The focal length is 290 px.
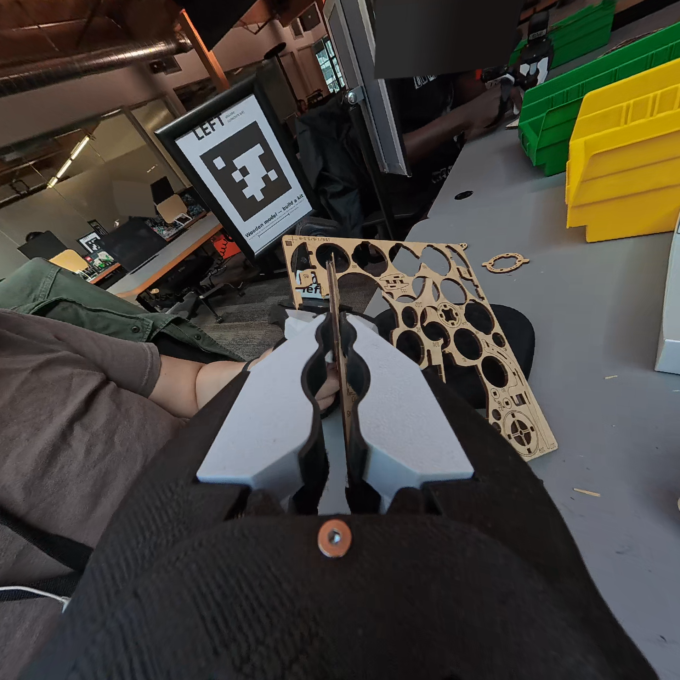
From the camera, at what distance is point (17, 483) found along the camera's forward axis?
227mm

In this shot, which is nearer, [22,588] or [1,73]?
[22,588]

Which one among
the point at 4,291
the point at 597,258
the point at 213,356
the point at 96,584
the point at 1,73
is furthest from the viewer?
the point at 1,73

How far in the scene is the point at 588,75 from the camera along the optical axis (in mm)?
527

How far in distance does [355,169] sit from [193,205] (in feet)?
11.57

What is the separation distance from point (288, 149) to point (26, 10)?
5.73m

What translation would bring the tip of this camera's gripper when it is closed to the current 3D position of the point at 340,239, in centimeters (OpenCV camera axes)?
(0.2, -5.7, 4.5)

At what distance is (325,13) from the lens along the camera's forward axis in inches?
22.26

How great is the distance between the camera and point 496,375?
0.22 meters

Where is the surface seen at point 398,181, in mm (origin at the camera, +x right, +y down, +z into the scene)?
(216, -579, 1044)

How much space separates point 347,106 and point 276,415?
2.275 feet

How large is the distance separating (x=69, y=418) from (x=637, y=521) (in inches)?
17.17

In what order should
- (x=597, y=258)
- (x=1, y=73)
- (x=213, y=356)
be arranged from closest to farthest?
1. (x=597, y=258)
2. (x=213, y=356)
3. (x=1, y=73)

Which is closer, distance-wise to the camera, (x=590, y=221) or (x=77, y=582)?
(x=77, y=582)

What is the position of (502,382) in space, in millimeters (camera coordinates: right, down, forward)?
(124, 32, 217)

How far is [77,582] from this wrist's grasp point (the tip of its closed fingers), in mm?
297

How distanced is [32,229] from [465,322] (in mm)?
6103

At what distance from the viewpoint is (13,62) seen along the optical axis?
3.64 metres

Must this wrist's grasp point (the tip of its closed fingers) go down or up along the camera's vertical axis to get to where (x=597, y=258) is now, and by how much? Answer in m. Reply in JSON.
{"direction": "up", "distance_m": 0.075}

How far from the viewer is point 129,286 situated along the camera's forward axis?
171.4 cm

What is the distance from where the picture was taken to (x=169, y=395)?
404 millimetres

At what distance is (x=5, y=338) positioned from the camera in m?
0.28

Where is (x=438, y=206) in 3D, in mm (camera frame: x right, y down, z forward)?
(209, -282, 603)

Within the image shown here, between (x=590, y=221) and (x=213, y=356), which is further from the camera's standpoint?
(x=213, y=356)

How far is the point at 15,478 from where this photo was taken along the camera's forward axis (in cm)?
22.8

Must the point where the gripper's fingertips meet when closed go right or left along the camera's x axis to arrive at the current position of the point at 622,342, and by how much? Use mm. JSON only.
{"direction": "right", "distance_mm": 233}
